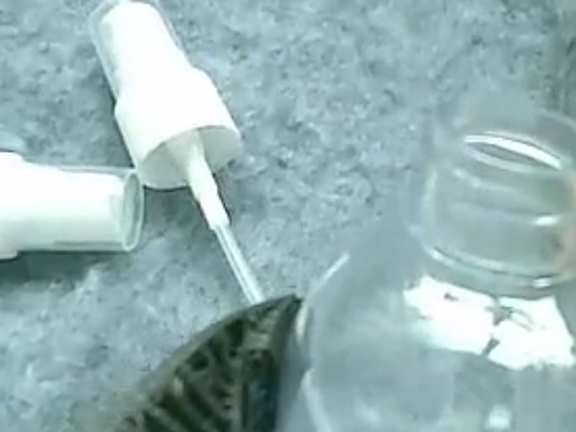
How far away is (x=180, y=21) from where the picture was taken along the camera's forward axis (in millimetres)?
234

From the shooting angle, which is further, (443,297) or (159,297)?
(159,297)

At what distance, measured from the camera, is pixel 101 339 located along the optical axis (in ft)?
0.66

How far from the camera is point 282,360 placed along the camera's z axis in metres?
0.11

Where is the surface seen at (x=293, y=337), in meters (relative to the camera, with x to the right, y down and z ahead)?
(0.001, 0.014, 0.112)

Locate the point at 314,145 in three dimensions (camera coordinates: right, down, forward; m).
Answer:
(0.006, -0.016, 0.215)

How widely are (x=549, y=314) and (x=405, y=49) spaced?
0.14m

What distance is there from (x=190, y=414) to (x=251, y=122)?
129 mm

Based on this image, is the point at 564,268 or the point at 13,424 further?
the point at 13,424

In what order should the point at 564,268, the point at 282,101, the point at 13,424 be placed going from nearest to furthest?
the point at 564,268 < the point at 13,424 < the point at 282,101

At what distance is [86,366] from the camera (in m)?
0.20

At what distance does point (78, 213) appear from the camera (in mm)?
201

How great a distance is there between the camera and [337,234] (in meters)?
0.20

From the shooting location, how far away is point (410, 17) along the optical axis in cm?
22.5

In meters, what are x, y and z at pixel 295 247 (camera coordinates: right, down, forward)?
(0.002, 0.007, 0.205)

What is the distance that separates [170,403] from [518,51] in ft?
0.49

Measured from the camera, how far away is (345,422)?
10.0 centimetres

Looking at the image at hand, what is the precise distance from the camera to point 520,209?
91 millimetres

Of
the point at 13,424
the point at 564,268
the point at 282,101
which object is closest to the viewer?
the point at 564,268

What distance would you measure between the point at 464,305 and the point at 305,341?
2.2 cm

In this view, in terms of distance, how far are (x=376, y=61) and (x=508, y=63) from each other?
31 millimetres
